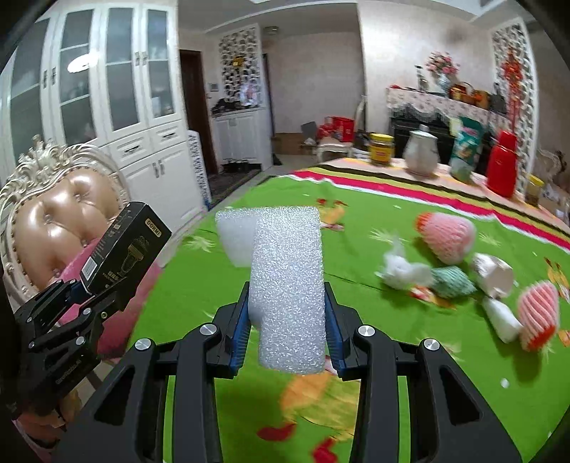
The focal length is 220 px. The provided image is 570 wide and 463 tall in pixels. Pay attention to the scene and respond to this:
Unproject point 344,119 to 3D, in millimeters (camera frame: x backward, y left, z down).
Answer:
(-2401, -719, -1438)

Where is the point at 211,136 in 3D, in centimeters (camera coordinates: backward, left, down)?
(-302.0, 116.9, -153.7)

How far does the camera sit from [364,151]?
2.191m

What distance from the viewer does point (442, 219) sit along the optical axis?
27.8 centimetres

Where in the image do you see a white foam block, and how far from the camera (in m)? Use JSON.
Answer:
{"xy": [286, 281], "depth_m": 0.092}

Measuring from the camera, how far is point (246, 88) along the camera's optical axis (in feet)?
9.172

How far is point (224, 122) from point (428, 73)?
2.907 m

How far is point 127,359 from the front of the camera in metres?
0.051

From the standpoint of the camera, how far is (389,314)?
0.742 feet

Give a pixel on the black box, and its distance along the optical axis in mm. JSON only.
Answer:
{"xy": [124, 249], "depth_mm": 130}

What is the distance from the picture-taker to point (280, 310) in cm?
8.3

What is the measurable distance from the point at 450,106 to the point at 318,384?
262.9 centimetres

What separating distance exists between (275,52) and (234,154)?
7.272 ft

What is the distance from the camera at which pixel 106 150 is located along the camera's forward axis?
1000mm

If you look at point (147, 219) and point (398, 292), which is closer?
point (147, 219)

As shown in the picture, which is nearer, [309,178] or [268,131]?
[309,178]

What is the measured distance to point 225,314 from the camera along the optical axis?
88 millimetres

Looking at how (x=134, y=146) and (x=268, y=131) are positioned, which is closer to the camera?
(x=134, y=146)

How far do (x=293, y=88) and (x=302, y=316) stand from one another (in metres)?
4.242
